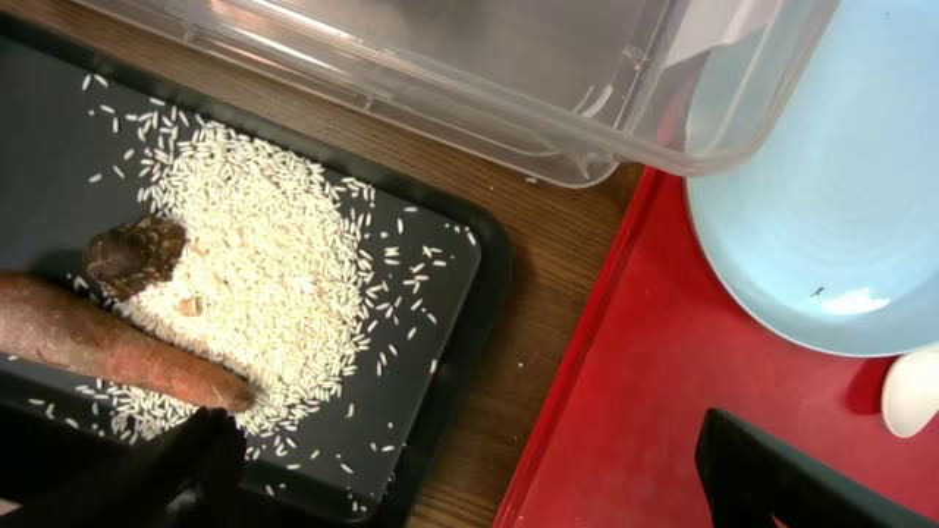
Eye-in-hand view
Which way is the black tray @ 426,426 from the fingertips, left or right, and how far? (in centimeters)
left: 2.1
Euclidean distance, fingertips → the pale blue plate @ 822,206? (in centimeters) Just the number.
22.2
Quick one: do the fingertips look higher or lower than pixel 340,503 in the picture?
higher
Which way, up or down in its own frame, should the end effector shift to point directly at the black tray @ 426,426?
down
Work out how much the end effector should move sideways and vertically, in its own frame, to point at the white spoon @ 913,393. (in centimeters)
right: 21.8, then down: 8.6
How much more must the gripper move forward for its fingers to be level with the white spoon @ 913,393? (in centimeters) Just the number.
11.0
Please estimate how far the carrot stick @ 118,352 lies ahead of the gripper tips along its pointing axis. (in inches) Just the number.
3.8
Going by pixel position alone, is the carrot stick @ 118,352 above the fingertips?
yes
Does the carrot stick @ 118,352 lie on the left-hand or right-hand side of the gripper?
left
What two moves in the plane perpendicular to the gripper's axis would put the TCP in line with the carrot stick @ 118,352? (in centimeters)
left: 15.3, then down: 5.3
